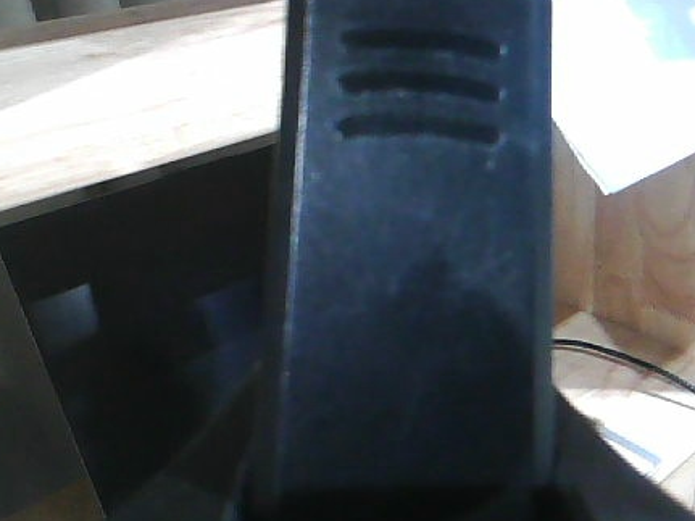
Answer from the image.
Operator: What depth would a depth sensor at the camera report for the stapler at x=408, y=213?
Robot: 0.088 m.
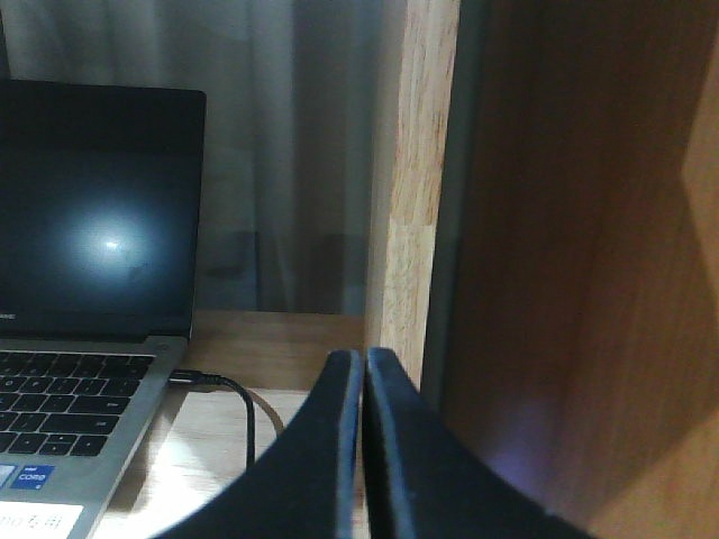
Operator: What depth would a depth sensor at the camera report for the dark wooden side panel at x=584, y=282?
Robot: 0.397 m.
